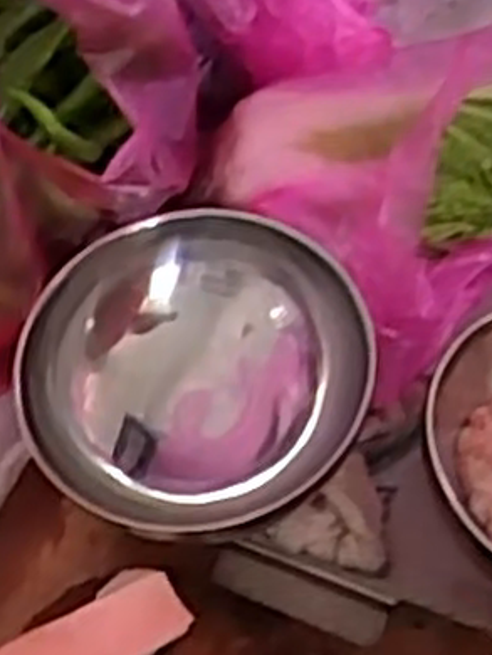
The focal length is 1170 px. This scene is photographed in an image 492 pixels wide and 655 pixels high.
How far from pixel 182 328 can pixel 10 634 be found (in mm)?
172

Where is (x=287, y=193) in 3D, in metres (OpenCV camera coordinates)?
(0.020, -0.066, 0.590)

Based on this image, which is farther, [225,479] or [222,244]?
[222,244]

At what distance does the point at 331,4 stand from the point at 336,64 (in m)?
0.031

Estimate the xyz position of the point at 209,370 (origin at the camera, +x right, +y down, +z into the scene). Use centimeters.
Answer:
(-1.9, 2.2, 59.3)

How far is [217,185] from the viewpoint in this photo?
0.610 m

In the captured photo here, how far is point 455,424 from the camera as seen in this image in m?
0.625

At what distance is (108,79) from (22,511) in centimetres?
21.8

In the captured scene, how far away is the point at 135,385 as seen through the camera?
23.05 inches

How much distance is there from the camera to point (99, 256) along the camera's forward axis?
0.572 m

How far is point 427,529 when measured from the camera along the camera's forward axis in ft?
2.044

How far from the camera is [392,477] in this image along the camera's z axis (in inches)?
24.88

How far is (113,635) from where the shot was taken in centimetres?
52.4

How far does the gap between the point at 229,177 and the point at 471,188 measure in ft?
0.420

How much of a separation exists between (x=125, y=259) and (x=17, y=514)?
0.139 metres

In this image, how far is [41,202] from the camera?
1.874 feet

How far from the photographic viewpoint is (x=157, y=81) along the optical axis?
1.982 feet

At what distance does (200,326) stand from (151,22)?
0.150 meters

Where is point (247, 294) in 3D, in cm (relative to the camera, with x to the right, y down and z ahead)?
(0.0, -1.6, 57.8)
